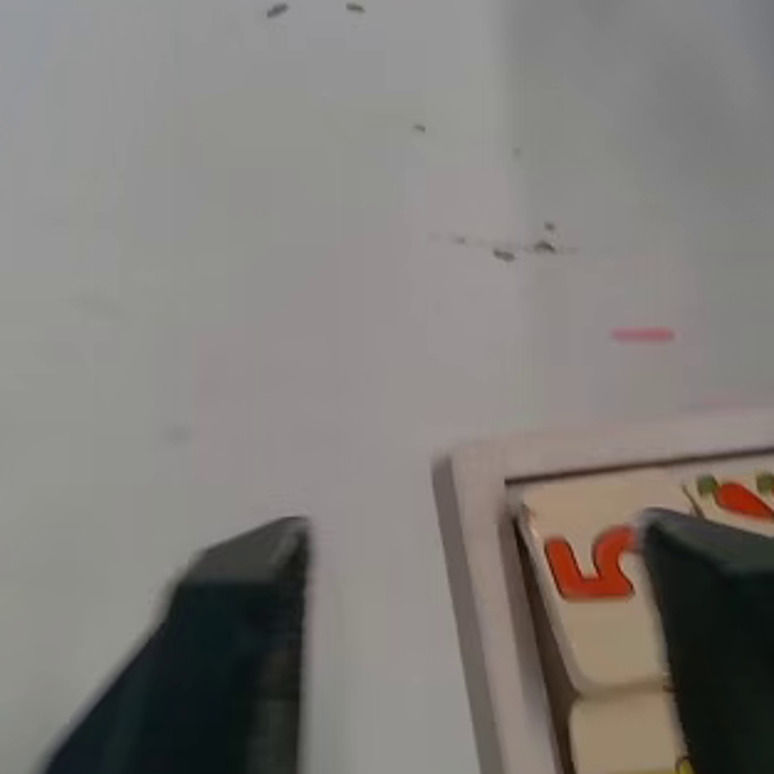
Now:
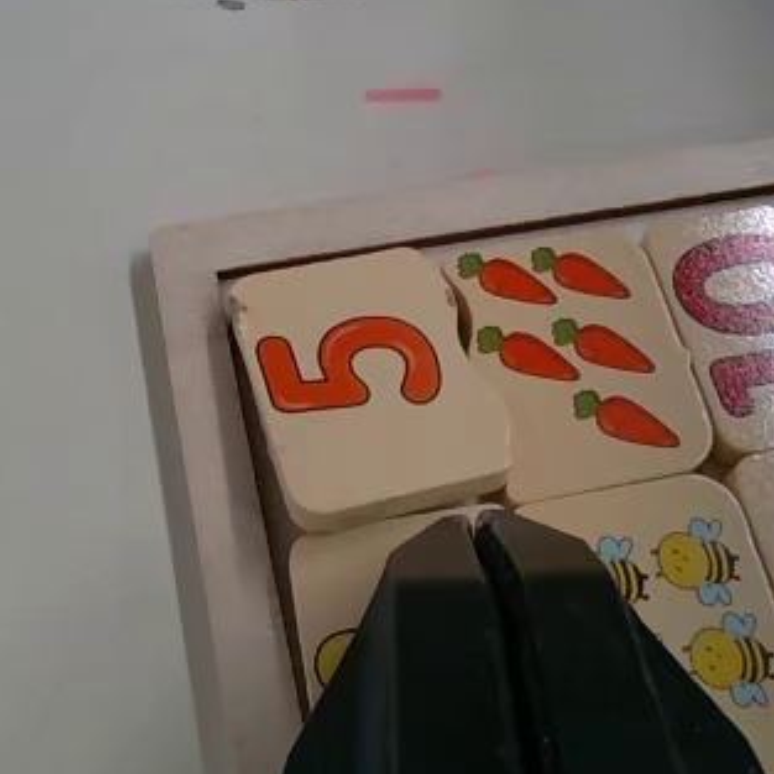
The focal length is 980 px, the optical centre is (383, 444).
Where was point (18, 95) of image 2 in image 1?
[344, 325]
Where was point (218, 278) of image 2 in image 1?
[506, 483]
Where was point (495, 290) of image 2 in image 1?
[728, 507]
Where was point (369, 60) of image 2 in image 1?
[617, 306]
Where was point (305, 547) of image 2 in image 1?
[583, 709]
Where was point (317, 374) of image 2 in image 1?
[592, 571]
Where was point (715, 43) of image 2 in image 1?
out of view
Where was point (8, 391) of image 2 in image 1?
[344, 565]
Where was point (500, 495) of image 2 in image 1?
hidden
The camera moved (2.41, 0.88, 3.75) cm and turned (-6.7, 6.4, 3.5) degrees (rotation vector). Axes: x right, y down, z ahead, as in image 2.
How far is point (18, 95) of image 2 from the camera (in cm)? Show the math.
In image 1: (344, 325)
Lens distortion: small
With the camera's turn undone = (344, 325) rotated by (6.7, -6.4, -3.5) degrees = (220, 211)
Parallax in x = 220 − 18 = 202 px
Pixels from centre = 220 − 383 = -163 px
Depth = (focal length × move right − pixels from centre × move ahead) ÷ parallax = (980 × 2.41 − (-163) × 3.75) ÷ 202 = (2361.8 − (-611.25)) ÷ 202 = 2973.05 ÷ 202 = 14.7 cm
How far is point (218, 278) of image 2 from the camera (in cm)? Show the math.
In image 1: (506, 483)
Lens distortion: small
With the camera's turn undone = (506, 483) rotated by (6.7, -6.4, -3.5) degrees = (395, 364)
Parallax in x = 395 − 218 = 177 px
Pixels from centre = 395 − 383 = 12 px
Depth = (focal length × move right − pixels from centre × move ahead) ÷ parallax = (980 × 2.41 − 12 × 3.75) ÷ 177 = (2361.8 − 45) ÷ 177 = 2316.8 ÷ 177 = 13.1 cm
